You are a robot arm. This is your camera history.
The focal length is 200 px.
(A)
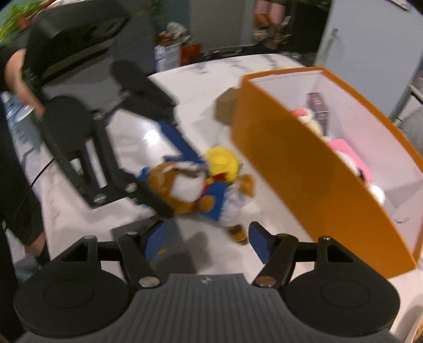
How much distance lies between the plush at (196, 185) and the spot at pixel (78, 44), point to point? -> 17.0 centimeters
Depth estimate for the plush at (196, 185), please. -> 20.2 centimeters
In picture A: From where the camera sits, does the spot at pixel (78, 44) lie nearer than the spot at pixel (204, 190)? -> Yes
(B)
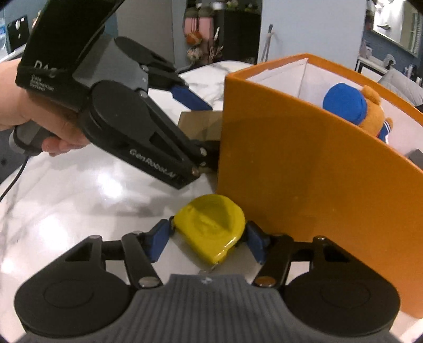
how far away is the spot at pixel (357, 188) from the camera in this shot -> 8.5 centimeters
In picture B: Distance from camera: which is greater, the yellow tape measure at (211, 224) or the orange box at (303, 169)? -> The yellow tape measure
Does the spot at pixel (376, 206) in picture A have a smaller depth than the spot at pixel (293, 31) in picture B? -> Yes
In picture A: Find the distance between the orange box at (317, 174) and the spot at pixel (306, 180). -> 2.0 centimeters
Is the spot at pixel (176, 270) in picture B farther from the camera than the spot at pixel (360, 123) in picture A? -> No
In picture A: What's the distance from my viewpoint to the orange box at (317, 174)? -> 18.3 centimeters
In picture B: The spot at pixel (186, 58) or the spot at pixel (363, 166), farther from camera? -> The spot at pixel (186, 58)
